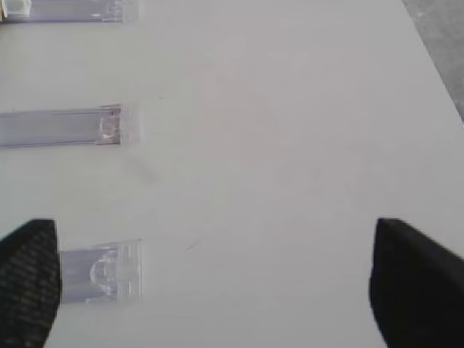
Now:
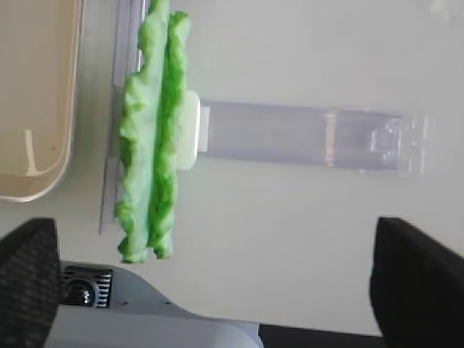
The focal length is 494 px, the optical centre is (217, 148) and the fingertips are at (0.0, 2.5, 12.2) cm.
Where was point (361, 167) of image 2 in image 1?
[88, 298]
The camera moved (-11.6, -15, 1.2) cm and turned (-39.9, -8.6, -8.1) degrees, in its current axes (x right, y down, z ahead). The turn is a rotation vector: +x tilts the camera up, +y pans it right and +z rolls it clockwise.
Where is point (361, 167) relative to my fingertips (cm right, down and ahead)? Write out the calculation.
Same point in image 1: (88, 298)
Lens distortion: small
Corrected for the turn = (88, 298) rotated by (39.9, 8.6, 8.1) degrees = (169, -76)
Shift in y = -76 - 167 = -243 px
Pixels from centre = -76 - 148 = -224 px
Depth = (focal length * move down - pixels from centre * move ahead) / shift = (494 * (-15) - (-224) * 1.2) / (-243) = (-7410 - (-268.8)) / (-243) = -7141.2 / (-243) = 29.4 cm
Right of the camera = (x - centre x) * depth / focal length = (361 - 217) * 29.4 / 494 = 8.6 cm
Down from the camera = (y - centre y) * depth / focal length = (167 - 148) * 29.4 / 494 = 1.1 cm
From the fingertips = (right, down, depth) - fingertips = (8.6, 1.1, 29.4) - (0.0, 2.5, 12.2) = (8.6, -1.4, 17.2) cm
If I closed now, would that point be between the fingertips? no
